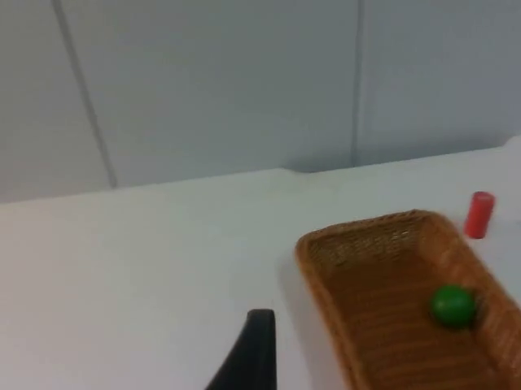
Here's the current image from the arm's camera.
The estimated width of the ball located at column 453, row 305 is 48 mm.
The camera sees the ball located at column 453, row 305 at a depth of 532 mm.
